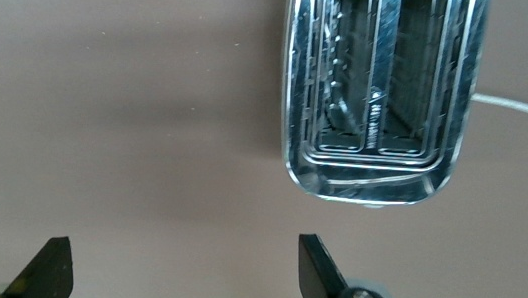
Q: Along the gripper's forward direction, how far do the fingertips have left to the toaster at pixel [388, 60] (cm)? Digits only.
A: 16.3
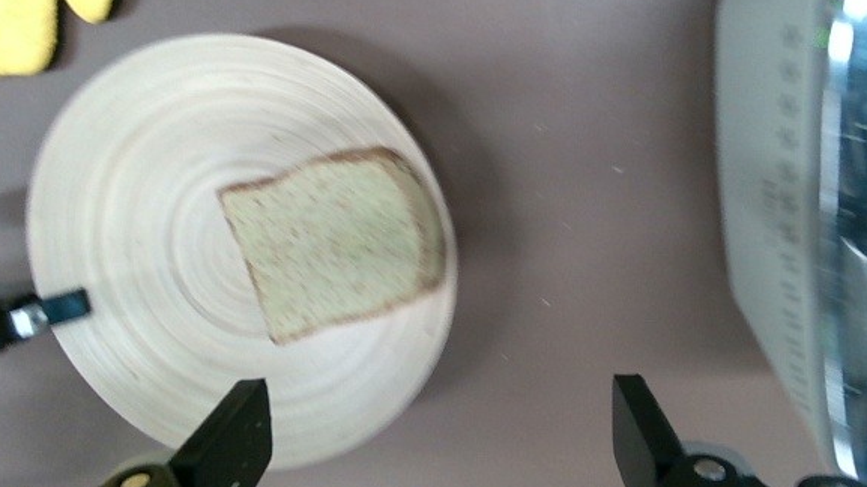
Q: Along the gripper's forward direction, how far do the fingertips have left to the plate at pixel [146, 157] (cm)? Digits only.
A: 27.6
